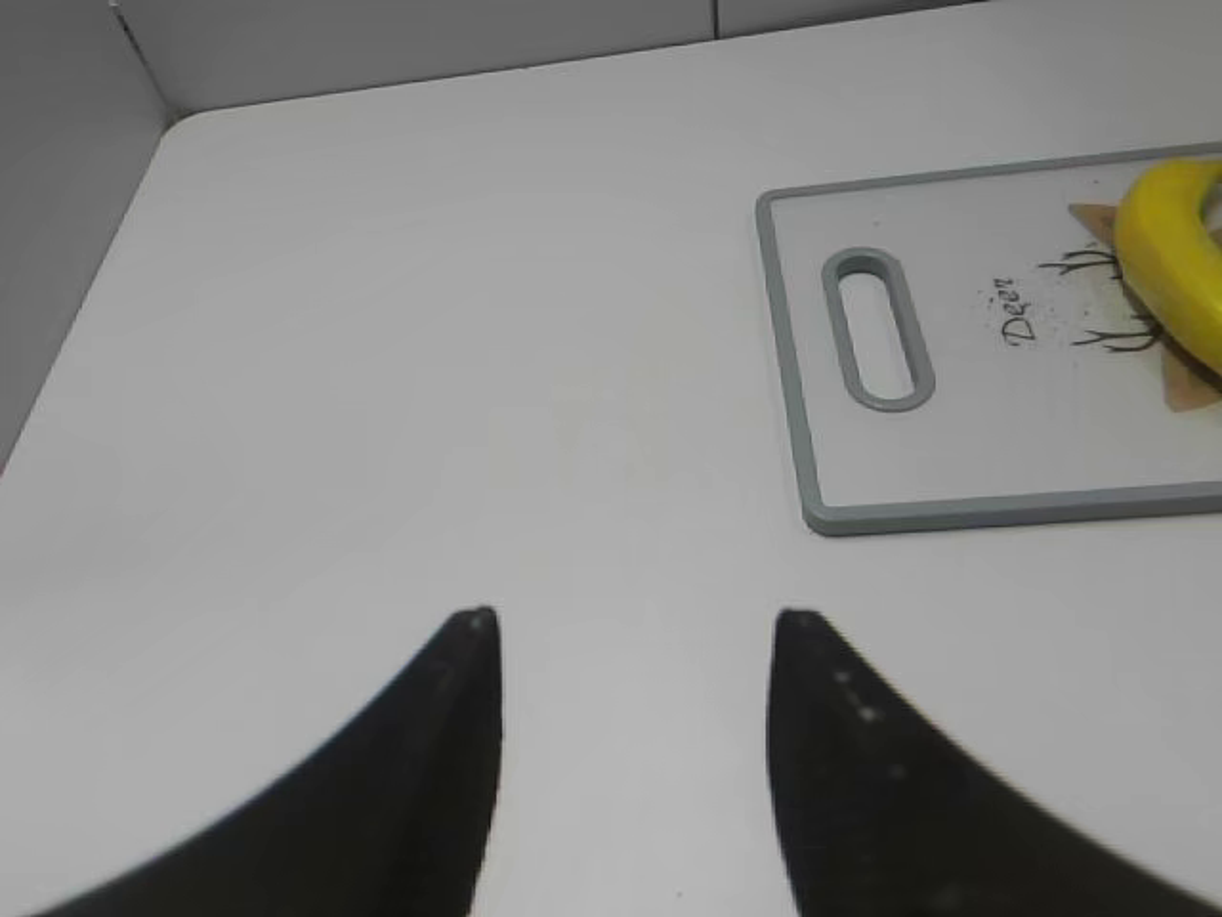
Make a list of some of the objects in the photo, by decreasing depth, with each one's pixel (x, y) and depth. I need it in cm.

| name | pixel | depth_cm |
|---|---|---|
| yellow banana | [1167, 255] | 42.1 |
| white cutting board | [1049, 404] | 41.7 |

